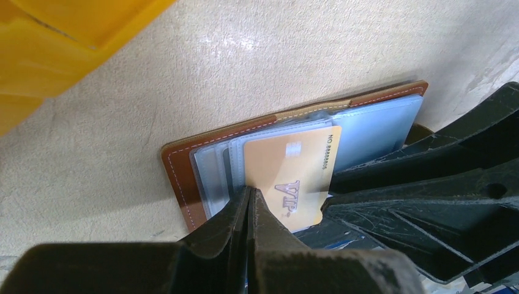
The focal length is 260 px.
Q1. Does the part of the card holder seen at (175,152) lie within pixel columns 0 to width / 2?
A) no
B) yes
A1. B

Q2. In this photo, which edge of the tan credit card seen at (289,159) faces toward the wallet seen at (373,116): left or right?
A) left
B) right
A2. B

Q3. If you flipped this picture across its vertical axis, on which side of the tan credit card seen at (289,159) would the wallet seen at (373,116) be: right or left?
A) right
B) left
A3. B

